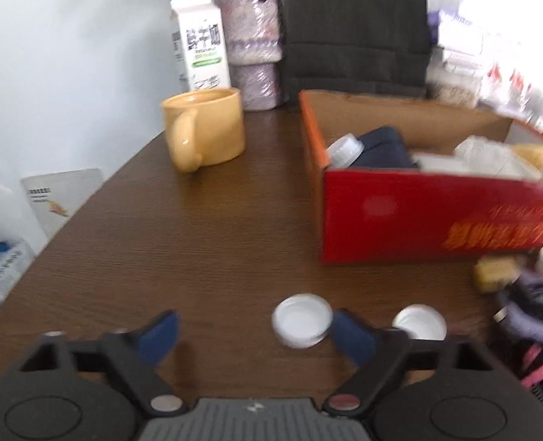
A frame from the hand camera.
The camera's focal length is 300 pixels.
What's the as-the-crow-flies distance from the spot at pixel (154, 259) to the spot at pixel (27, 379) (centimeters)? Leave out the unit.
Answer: 17.0
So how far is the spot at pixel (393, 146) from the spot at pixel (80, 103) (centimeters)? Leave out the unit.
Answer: 80.5
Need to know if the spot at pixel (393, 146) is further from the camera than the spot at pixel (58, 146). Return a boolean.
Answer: False
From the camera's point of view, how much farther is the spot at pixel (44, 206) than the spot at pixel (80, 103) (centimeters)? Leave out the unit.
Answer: 22.4
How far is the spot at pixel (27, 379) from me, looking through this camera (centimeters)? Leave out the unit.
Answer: 5.0
